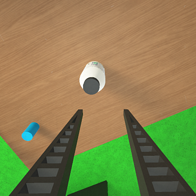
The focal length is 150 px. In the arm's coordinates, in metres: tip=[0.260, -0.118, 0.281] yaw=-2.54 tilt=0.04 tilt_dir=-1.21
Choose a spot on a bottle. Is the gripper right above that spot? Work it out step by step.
Bottle: pixel (93, 77)
Where the gripper would land: (102, 62)
Gap right in the picture: about -0.017 m
Gap up in the picture: about -0.008 m
Picture right, in the arm's axes = (cos(yaw), sin(yaw)) = (cos(-2.54), sin(-2.54)) = (-0.824, -0.566)
Picture up, in the arm's axes = (-sin(yaw), cos(yaw)) = (0.566, -0.824)
Move = gap right * picture right + gap up * picture up = -0.017 * (-0.824, -0.566) + (-0.008) * (0.566, -0.824) = (0.009, 0.016) m
New position = tip + move = (0.260, -0.118) + (0.009, 0.016) = (0.269, -0.102) m
Length of the move = sqrt(0.009^2 + 0.016^2) = 0.018 m
Lined up (within 0.02 m)? 0.018 < 0.02, so yes
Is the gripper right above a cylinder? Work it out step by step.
Cylinder: pixel (30, 131)
Where the gripper would land: (102, 62)
Gap right in the picture: about -0.190 m
Gap up in the picture: about -0.174 m
Picture right, in the arm's axes = (cos(yaw), sin(yaw)) = (cos(-2.54), sin(-2.54)) = (-0.824, -0.566)
Picture up, in the arm's axes = (-sin(yaw), cos(yaw)) = (0.566, -0.824)
Move = gap right * picture right + gap up * picture up = -0.190 * (-0.824, -0.566) + (-0.174) * (0.566, -0.824) = (0.058, 0.251) m
New position = tip + move = (0.260, -0.118) + (0.058, 0.251) = (0.318, 0.133) m
Length of the move = sqrt(0.058^2 + 0.251^2) = 0.258 m
Lined up (within 0.02 m)? 0.258 >= 0.02, so no
